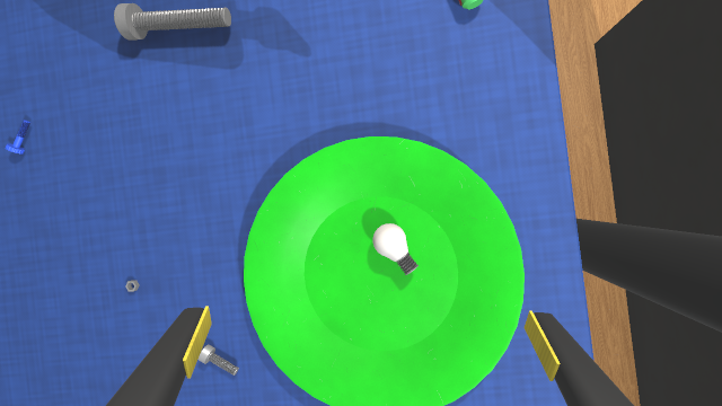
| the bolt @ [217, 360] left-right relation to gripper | left |
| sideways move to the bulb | right: 2.7 cm |
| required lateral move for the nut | left |
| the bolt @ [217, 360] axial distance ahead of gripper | 15.7 cm |
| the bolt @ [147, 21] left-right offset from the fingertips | left: 18.6 cm |
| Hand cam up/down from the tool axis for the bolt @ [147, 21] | up |
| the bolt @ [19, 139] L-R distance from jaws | left: 32.7 cm |
